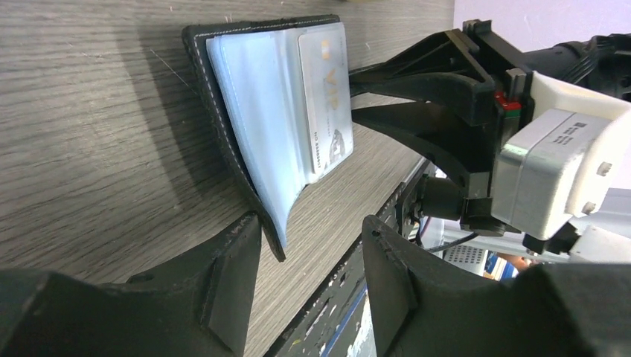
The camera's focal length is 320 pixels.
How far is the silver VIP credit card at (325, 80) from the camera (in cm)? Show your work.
Physical size ≈ 8.9 cm
Opposite edges: (320, 31), (335, 166)
Size in pixels = √((335 − 320)² + (166 − 31)²) = 136 px
Distance from the camera = focal length × physical size ÷ size in pixels = 320 × 8.9 ÷ 136 = 20.9 cm
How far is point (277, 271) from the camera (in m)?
0.21
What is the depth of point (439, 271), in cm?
7.7
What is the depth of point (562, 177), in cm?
11.2
